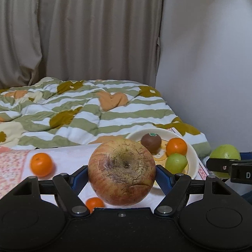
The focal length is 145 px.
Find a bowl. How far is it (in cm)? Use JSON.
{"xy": [193, 155], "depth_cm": 35.1}
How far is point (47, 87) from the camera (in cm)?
100.7
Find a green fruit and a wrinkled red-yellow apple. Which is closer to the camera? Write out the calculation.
Green fruit: pixel (176, 163), depth ≈ 30.3 cm
Wrinkled red-yellow apple: pixel (121, 172), depth ≈ 12.1 cm
Depths: 12.1 < 30.3
Answer: wrinkled red-yellow apple
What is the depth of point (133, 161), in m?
0.129
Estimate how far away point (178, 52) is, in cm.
94.3
